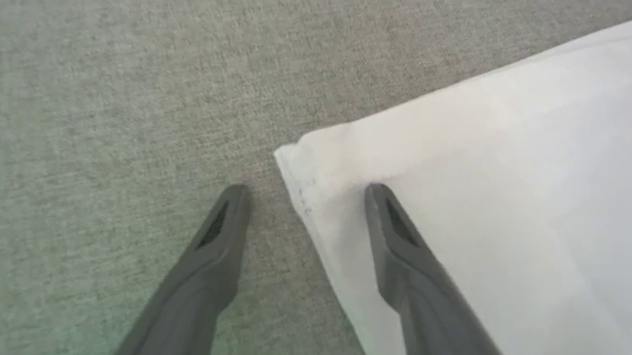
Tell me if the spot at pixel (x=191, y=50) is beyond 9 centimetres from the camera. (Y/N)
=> Y.
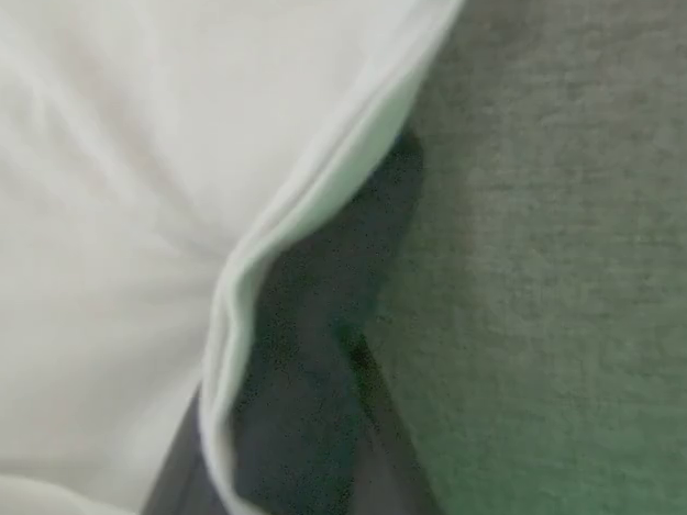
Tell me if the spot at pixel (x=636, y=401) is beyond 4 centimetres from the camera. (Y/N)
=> Y.
